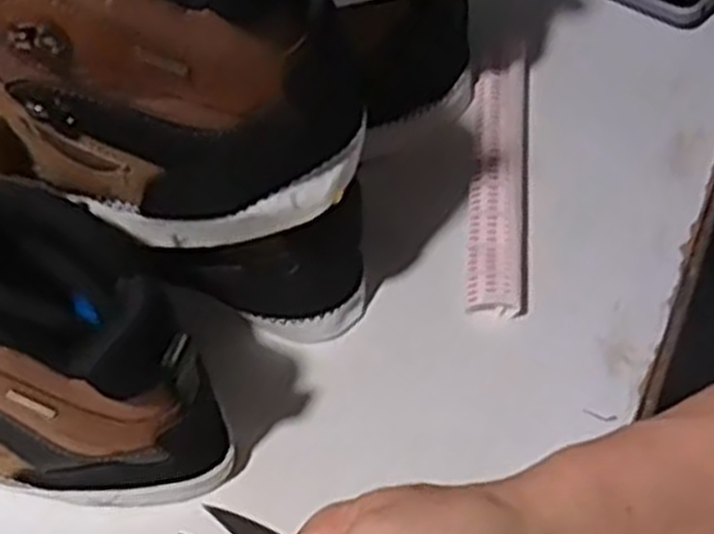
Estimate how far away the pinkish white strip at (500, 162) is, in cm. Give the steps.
Opposite edges: (504, 43), (500, 318)
Physical size ≈ 16.1 cm
Apparent size = √((504 - 500)² + (318 - 43)²) = 275 px
Focal length ≈ 940 px
Depth = focal length × physical size / apparent size = 940 × 16.1 / 275 = 55.0 cm
